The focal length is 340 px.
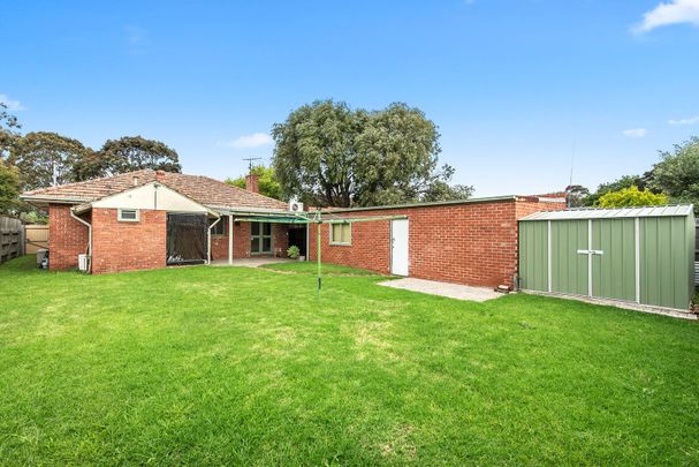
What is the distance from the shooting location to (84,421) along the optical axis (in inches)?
106

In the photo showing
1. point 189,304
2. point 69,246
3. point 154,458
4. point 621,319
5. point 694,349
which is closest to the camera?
point 154,458

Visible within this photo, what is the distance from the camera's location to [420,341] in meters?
4.68

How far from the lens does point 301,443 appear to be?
247cm

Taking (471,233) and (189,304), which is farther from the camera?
(471,233)

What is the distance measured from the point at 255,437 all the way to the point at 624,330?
215 inches

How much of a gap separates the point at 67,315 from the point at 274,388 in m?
4.94

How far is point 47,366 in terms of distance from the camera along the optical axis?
374cm

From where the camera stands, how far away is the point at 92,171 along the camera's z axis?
33219 mm

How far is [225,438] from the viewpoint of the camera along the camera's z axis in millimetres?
2504

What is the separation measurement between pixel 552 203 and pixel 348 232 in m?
7.13

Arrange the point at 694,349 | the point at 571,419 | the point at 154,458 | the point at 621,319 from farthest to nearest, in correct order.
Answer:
the point at 621,319, the point at 694,349, the point at 571,419, the point at 154,458

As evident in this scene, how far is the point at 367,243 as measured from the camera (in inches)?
504

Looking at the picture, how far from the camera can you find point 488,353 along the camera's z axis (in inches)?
167

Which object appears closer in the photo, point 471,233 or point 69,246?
point 471,233

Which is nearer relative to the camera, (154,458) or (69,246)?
(154,458)

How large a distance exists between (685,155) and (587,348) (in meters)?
16.9

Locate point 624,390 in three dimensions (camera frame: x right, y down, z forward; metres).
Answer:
(2.65, 1.51, 3.32)

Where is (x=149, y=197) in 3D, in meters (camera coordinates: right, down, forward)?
(-7.30, -1.30, 12.55)

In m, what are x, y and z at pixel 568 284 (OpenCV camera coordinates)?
(4.83, 1.12, 7.61)

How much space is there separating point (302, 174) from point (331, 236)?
42.4ft

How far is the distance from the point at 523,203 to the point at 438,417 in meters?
7.30

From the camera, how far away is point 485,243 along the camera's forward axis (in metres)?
9.10
